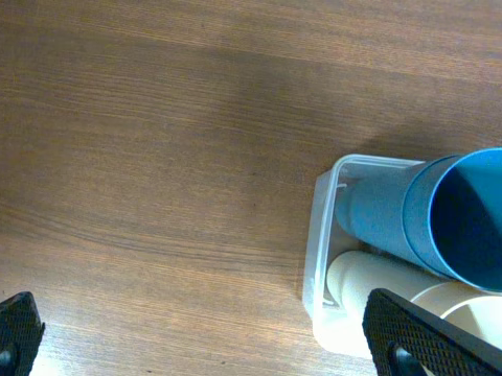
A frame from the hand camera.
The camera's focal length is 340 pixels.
Q1. With respect to the gripper, is the blue cup located on the left or on the right?
A1. right

Q2. Along the tool's pointing axis, how far past the tip is the blue cup, in cm?
A2. approx. 18.8 cm

